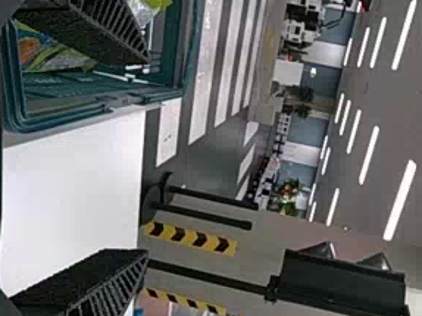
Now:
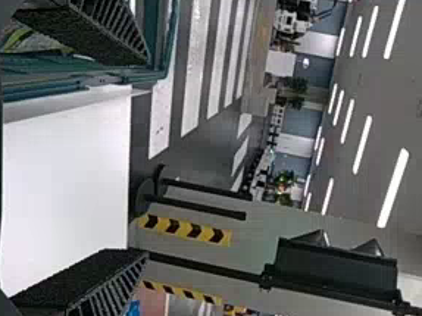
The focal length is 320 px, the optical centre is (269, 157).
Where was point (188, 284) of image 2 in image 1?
[192, 293]
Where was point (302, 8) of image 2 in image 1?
[310, 18]
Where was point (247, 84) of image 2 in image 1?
[255, 93]
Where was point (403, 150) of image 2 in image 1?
[411, 162]
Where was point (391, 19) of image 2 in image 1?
[400, 31]
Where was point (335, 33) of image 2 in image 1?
[343, 43]
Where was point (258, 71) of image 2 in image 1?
[265, 80]
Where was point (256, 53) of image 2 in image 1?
[264, 63]
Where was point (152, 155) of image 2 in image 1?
[159, 162]
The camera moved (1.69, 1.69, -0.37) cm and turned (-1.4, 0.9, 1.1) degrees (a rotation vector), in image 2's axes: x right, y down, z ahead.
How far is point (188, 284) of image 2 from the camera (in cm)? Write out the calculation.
Match in image 1: (192, 293)
Lens distortion: small
Corrected for the turn = (192, 293) rotated by (1.4, -0.9, -1.1) degrees = (190, 286)
Parallax in x = 190 - 188 = 2 px, too small to triangulate
Depth ≈ 280.9 cm
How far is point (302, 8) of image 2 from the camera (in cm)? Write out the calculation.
Match in image 1: (310, 18)
Lens distortion: small
Corrected for the turn = (310, 18) rotated by (1.4, -0.9, -1.1) degrees = (303, 8)
Parallax in x = 303 - 302 = 1 px, too small to triangulate
Depth ≈ 918.0 cm
